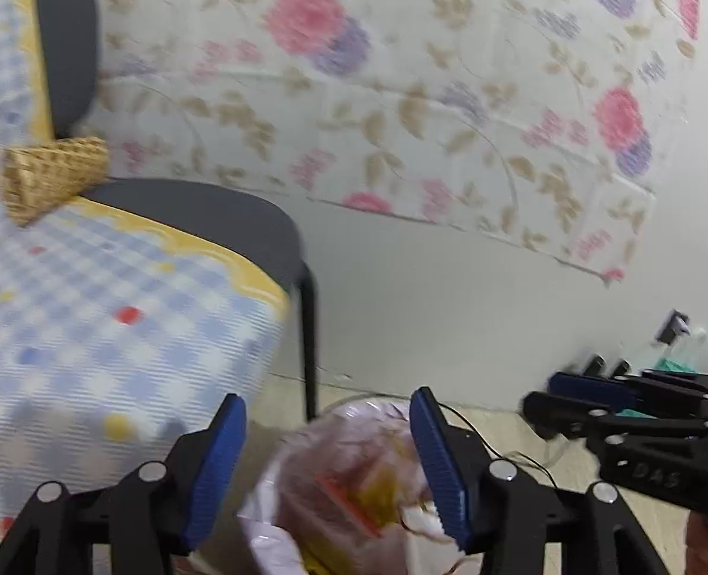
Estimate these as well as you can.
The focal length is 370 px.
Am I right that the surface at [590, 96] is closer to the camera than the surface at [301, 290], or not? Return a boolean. False
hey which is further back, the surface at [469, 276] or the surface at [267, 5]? surface at [469, 276]
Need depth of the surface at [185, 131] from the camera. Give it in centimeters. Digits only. 49.8
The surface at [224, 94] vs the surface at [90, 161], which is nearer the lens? surface at [90, 161]
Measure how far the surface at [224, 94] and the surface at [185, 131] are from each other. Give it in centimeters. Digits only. 9.0
